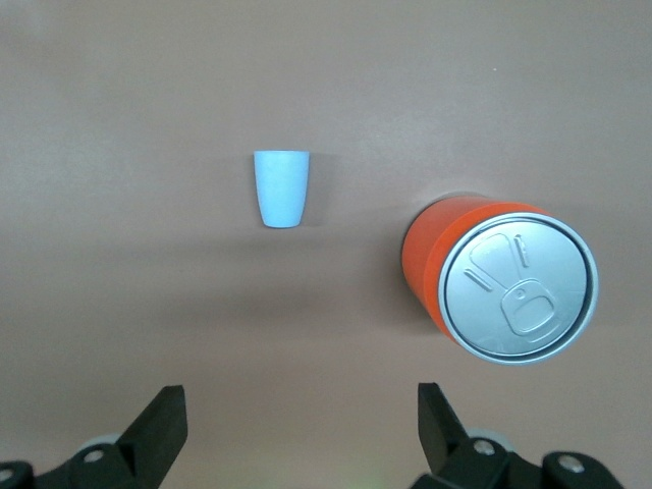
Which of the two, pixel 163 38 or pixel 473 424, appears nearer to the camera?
pixel 163 38

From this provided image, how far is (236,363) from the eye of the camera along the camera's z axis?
0.653 m

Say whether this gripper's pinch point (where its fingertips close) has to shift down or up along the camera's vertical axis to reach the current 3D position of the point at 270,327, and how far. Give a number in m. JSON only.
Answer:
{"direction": "down", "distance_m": 0.073}

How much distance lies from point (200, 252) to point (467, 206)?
0.405m

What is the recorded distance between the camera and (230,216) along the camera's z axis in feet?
2.017

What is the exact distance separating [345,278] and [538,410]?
0.388 metres

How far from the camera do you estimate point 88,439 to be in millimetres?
684

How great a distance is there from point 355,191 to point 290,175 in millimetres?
113

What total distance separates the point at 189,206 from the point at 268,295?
187 mm

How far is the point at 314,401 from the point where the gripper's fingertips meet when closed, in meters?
0.534

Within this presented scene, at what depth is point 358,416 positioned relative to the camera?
660 millimetres

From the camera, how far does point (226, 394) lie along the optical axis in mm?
662

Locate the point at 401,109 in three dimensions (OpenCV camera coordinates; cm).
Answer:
(10.8, -20.1, 57.9)

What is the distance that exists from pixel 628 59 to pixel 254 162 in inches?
21.97

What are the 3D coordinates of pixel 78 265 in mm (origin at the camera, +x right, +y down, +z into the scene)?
(-405, 31, 635)

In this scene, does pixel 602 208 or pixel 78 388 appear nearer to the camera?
pixel 602 208

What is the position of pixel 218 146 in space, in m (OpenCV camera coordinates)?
(-0.167, -0.152, 0.598)

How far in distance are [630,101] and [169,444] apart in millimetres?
710

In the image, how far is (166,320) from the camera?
64.5 cm

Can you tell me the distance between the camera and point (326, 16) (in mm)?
562

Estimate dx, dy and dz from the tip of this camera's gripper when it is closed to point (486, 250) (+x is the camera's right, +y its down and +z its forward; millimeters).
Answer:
(173, -56, 239)

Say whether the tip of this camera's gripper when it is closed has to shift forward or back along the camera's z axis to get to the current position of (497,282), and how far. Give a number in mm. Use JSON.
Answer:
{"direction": "forward", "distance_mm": 243}

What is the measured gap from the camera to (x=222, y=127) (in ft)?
1.947

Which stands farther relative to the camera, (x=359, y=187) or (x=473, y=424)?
(x=473, y=424)

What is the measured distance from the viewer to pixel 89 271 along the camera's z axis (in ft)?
2.086
